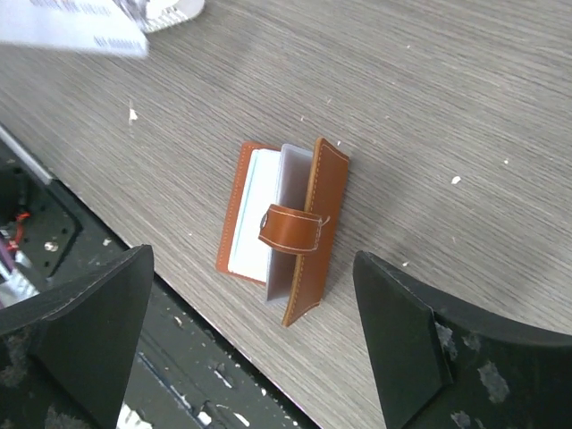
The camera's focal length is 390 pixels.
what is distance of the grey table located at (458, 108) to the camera 25.4 cm
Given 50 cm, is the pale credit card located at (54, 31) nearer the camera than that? yes
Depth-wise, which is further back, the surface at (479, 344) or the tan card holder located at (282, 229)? the tan card holder located at (282, 229)
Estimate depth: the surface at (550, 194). 23.4 cm
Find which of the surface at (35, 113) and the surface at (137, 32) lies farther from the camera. the surface at (35, 113)
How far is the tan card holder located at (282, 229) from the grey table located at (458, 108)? 14.3 cm
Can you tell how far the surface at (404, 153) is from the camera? 26.4 cm
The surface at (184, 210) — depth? 32.2 cm
